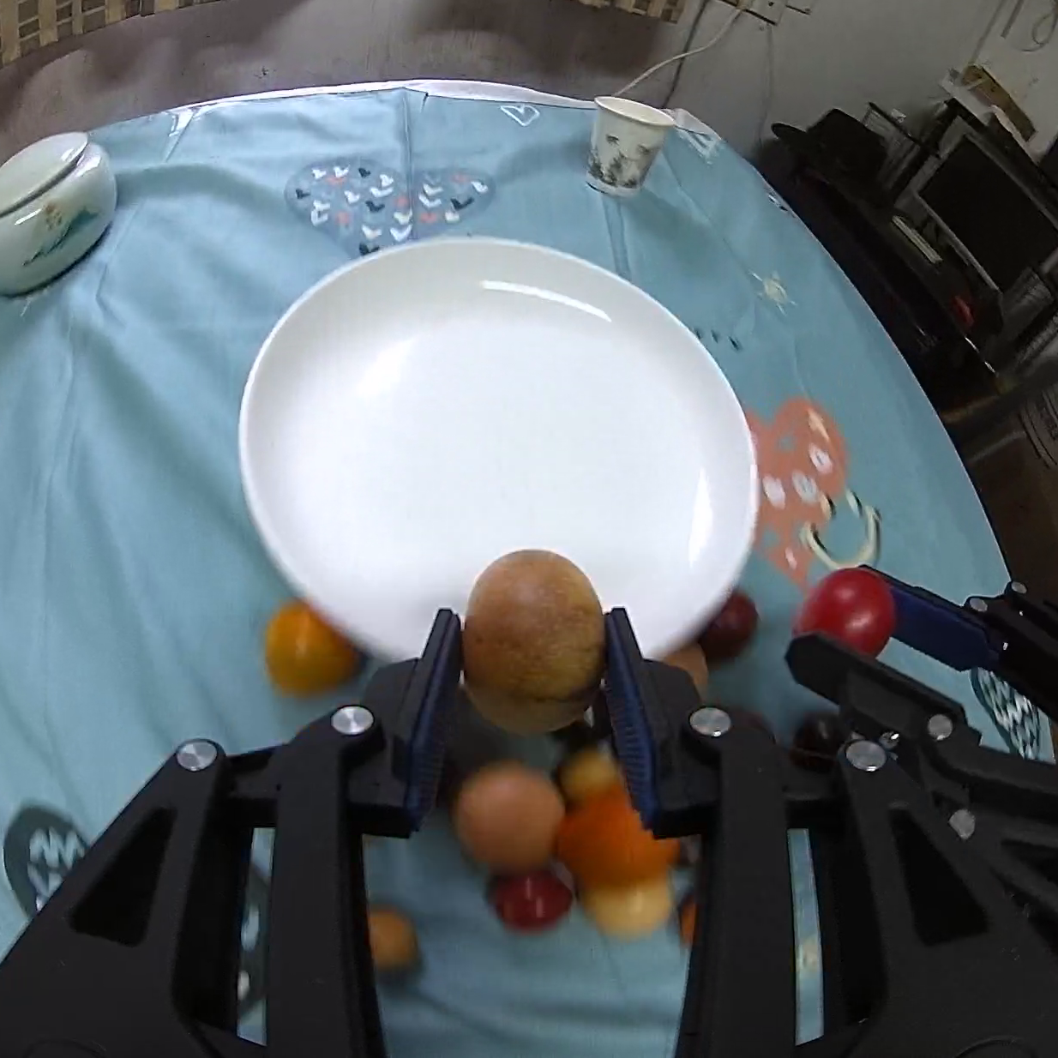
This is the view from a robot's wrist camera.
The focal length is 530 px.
In a y-up frame laid over the photo, is the y component of the offset vector from the brown oval fruit at 536,622 toward the paper cup negative or positive? Format: JSON
=> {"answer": "positive"}
If you crop this photo a little at a time from the top edge, which of the brown oval fruit at 536,622 or the paper cup gets cut off first? Format: JSON
=> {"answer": "the paper cup"}
